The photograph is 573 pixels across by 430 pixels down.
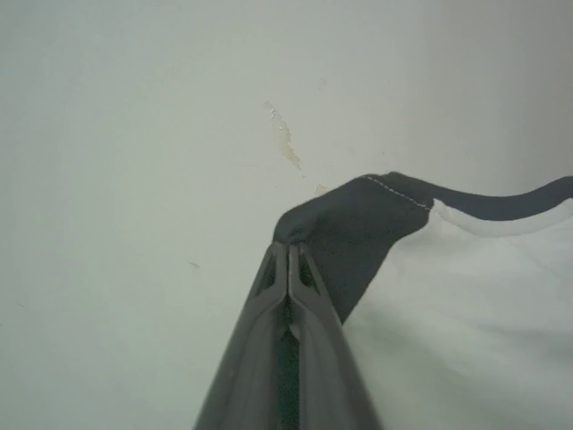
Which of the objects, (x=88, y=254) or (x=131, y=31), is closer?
(x=131, y=31)

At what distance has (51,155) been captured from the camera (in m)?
0.275

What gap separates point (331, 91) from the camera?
1.077 feet

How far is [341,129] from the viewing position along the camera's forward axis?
1.081 ft

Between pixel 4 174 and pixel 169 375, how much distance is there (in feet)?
0.922

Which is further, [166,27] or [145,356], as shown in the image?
[145,356]

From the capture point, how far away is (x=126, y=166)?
29.2 cm

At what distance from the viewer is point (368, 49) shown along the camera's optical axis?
13.31 inches

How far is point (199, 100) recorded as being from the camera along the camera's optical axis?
1.007ft

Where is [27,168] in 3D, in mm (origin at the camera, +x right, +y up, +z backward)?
(-242, 43, -275)

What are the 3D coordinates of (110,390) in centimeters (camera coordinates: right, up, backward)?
(-21.5, -21.4, -36.5)

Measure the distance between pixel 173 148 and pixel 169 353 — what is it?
24.7 centimetres

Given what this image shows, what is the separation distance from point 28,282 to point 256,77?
34.6 centimetres

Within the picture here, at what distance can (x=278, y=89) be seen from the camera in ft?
1.055

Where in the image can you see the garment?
(514,298)

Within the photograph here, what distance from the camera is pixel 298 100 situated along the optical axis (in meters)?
0.321

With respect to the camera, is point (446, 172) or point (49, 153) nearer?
point (49, 153)

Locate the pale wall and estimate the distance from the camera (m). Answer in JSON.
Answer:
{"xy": [96, 149], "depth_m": 0.284}

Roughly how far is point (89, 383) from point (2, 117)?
0.309 meters
